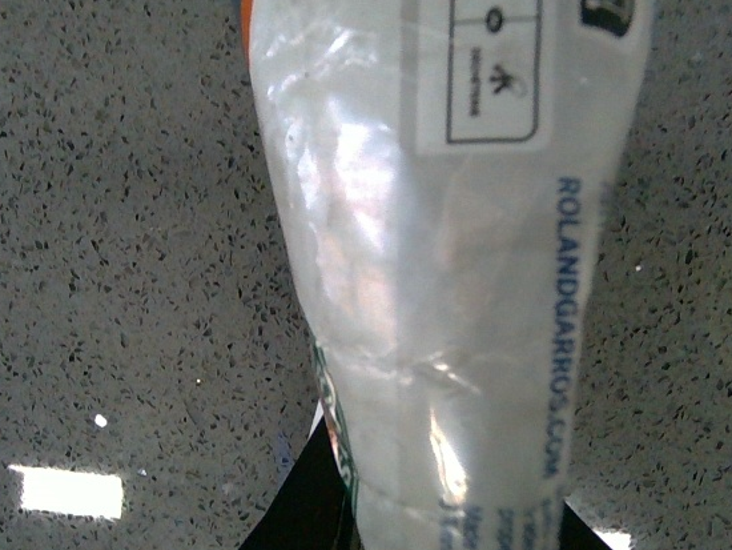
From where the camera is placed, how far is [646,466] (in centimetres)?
16.0

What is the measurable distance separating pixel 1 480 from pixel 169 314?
78 mm

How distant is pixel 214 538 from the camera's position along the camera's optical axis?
163mm

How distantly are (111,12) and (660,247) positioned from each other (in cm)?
17.5

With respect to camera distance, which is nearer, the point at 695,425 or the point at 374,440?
the point at 374,440

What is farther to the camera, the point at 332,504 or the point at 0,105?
the point at 0,105

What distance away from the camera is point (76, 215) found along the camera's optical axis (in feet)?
0.514

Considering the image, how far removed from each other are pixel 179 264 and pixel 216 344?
2.7cm

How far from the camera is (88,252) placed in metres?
0.157

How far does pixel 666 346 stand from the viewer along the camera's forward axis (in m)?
0.157

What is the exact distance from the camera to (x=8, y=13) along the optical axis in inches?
6.03

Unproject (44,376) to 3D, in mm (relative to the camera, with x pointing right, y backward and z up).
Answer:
(-101, -160, -32)

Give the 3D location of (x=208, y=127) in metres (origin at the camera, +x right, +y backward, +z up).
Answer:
(-0.047, -0.155, 0.044)

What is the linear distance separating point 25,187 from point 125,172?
0.032 metres

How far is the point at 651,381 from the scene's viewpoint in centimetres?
15.8

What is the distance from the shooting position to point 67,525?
164 millimetres

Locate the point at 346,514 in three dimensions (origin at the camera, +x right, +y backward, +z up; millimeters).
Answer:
(-2, -66, -30)

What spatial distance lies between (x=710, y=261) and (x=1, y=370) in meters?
0.216

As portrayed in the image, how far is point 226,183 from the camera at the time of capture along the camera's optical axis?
0.511ft

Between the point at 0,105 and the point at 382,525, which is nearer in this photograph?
the point at 382,525

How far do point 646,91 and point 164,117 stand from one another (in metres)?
0.139
